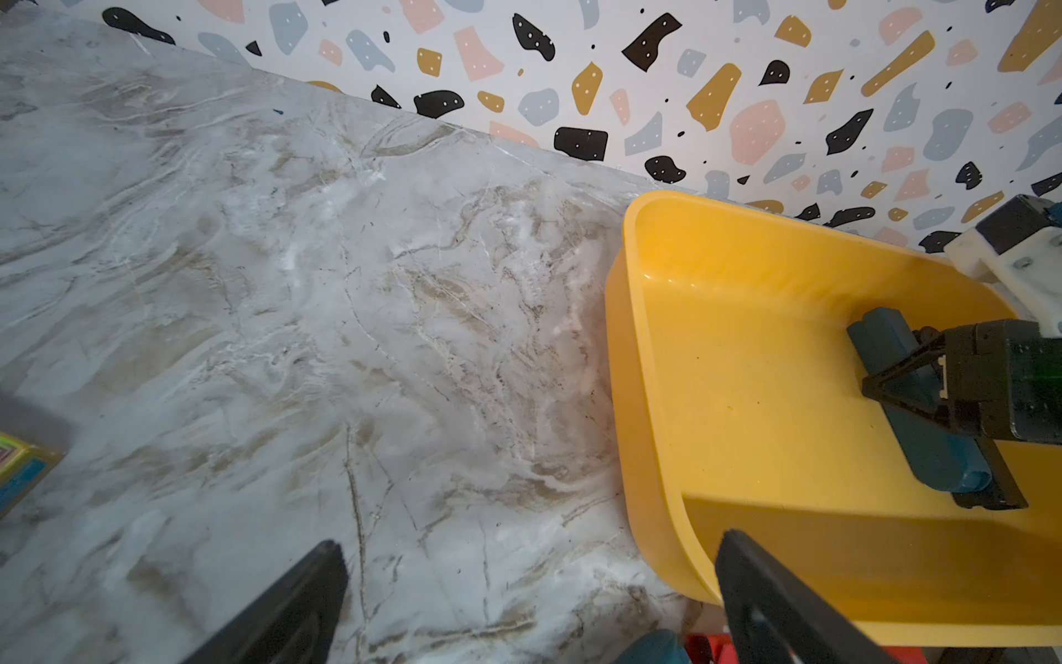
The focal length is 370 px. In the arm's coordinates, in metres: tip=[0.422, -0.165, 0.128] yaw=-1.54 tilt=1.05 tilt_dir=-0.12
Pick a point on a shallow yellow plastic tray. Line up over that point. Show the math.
Shallow yellow plastic tray: at (758, 446)
Going straight down, the gripper lands at: (468, 577)
Offset right in the image: about 0.194 m
Offset up in the image: about 0.073 m
Image right, in the arm's axes = (cos(yaw), sin(yaw)) = (cos(-1.54), sin(-1.54)) = (0.031, -1.000)
Image up, in the arm's axes = (-sin(yaw), cos(yaw)) = (1.000, 0.031)
Move = offset right * image right + offset up * image up = 0.194 * (0.031, -1.000) + 0.073 * (1.000, 0.031) = (0.079, -0.192) m
Goal = tip + move = (0.422, -0.165) + (0.079, -0.192) = (0.501, -0.357) m
Length of the move = sqrt(0.079^2 + (-0.192)^2) = 0.208 m
Lined up before the move (within 0.02 m)? 0.208 >= 0.02, so no
